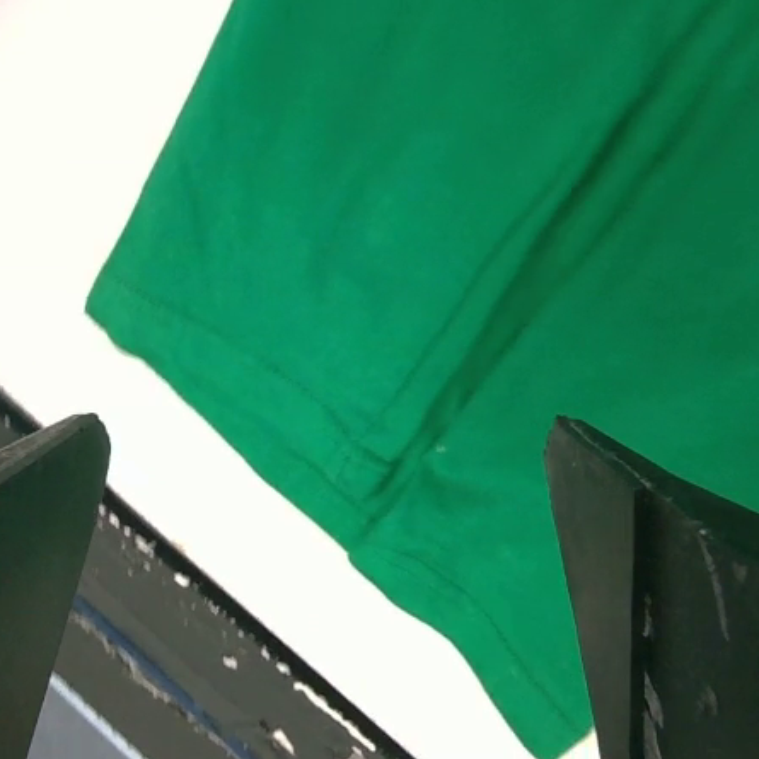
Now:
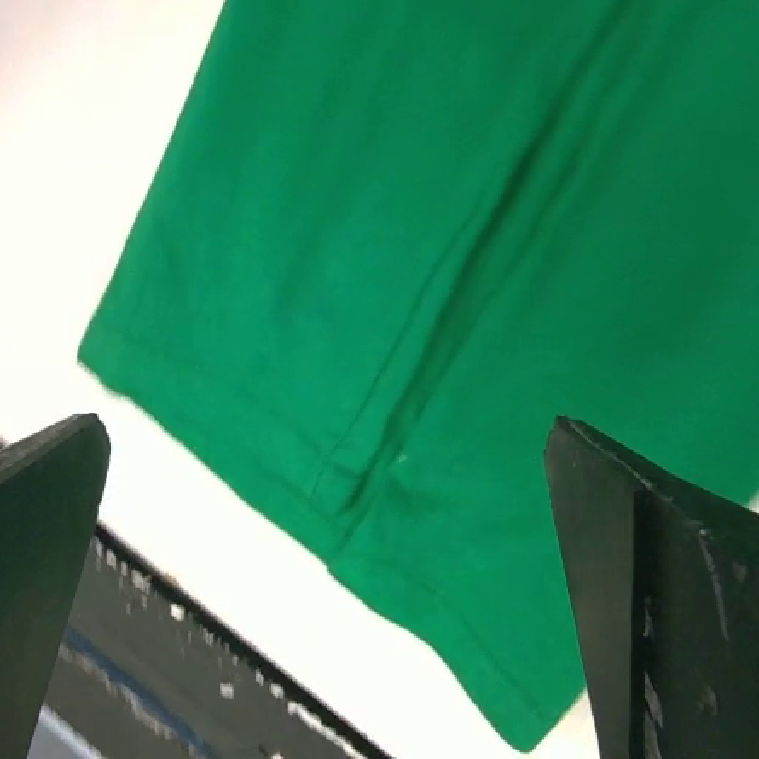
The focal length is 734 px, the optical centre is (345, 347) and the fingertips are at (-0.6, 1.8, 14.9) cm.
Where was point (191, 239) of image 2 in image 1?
[219, 189]
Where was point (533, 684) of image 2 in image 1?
[560, 690]
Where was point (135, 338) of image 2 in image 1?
[149, 294]
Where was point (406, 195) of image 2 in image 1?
[471, 156]
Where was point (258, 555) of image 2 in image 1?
[272, 533]
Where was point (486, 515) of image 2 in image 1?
[528, 514]
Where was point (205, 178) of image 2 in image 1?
[238, 121]
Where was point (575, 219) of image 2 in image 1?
[671, 197]
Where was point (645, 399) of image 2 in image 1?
[724, 408]
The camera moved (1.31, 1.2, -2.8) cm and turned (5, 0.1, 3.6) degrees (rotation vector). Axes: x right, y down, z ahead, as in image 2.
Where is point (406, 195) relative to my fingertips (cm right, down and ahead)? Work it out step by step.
Same point in image 1: (471, 156)
Lens distortion: small
Corrected for the turn = (471, 156) rotated by (-5, -0.1, -3.6) degrees = (457, 216)
Parallax in x = 457 − 406 = 51 px
Pixels from centre = 457 − 345 = 112 px
Depth = (focal length × move right − pixels from centre × move ahead) / parallax = (734 × 1.31 − 112 × (-2.8)) / 51 = (961.54 − (-313.6)) / 51 = 1275.14 / 51 = 25.0 cm
Right of the camera = (x − centre x) × depth / focal length = (406 − 345) × 25.0 / 734 = 2.1 cm
Down from the camera = (y − centre y) × depth / focal length = (195 − 347) × 25.0 / 734 = -5.2 cm
From the fingertips = (right, down, depth) − fingertips = (2.1, -5.2, 25.0) − (-0.6, 1.8, 14.9) = (2.7, -7.0, 10.1) cm
If I closed now, would that point be between the fingertips? no
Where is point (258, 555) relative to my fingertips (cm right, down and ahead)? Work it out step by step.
Same point in image 1: (272, 533)
Lens distortion: small
Corrected for the turn = (272, 533) rotated by (-5, -0.1, -3.6) degrees = (283, 607)
Parallax in y = 607 − 555 = 52 px
Pixels from centre = 607 − 347 = 260 px
Depth = (focal length × move down − pixels from centre × move ahead) / parallax = (734 × 1.2 − 260 × (-2.8)) / 52 = (880.8 − (-728)) / 52 = 1608.8 / 52 = 30.9 cm
Right of the camera = (x − centre x) × depth / focal length = (258 − 345) × 30.9 / 734 = -3.7 cm
Down from the camera = (y − centre y) × depth / focal length = (555 − 347) × 30.9 / 734 = 8.8 cm
From the fingertips = (right, down, depth) − fingertips = (-3.7, 8.8, 30.9) − (-0.6, 1.8, 14.9) = (-3.1, 7.0, 16.0) cm
If I closed now, would that point be between the fingertips? no
